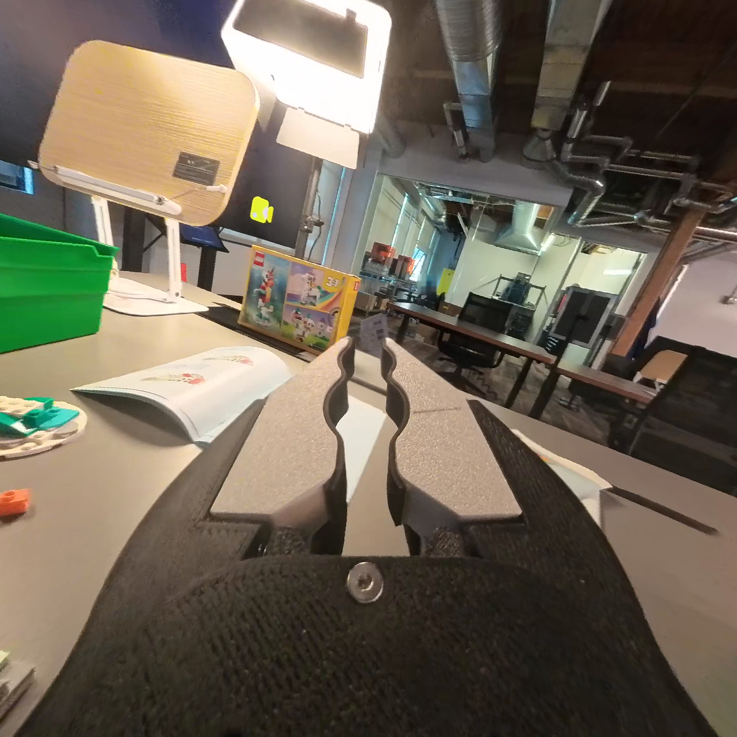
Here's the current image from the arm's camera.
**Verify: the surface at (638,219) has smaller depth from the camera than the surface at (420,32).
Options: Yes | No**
No

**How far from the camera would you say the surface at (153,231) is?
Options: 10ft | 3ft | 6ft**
6ft

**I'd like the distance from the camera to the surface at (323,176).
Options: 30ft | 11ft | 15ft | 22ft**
15ft

